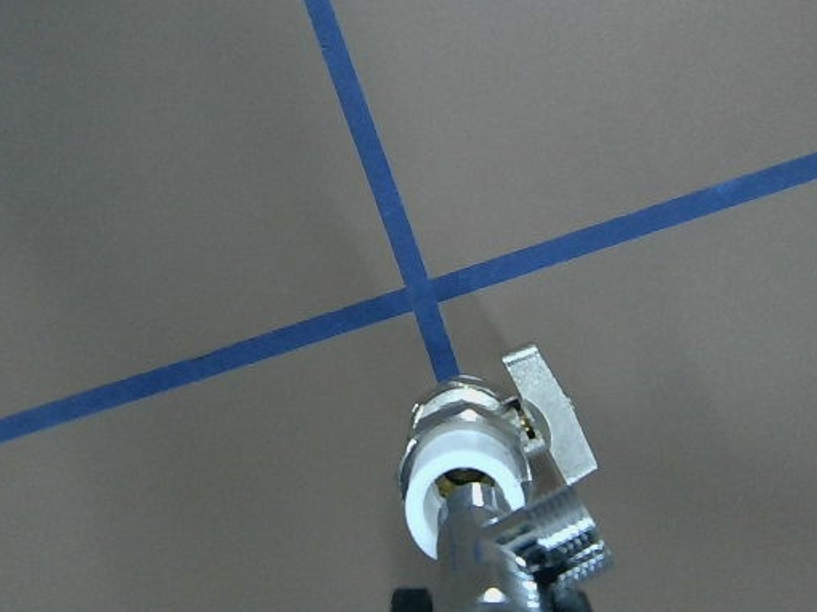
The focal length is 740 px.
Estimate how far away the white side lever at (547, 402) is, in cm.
25.4
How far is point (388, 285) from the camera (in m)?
0.298
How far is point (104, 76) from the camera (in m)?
0.304
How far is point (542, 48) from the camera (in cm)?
29.0
